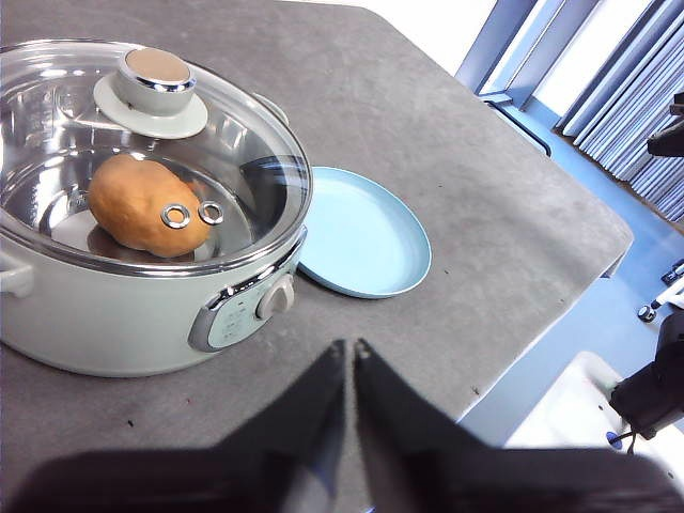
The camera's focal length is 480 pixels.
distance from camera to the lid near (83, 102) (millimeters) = 387
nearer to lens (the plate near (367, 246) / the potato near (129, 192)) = potato
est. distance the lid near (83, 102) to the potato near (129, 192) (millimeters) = 99
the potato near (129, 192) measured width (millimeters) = 90
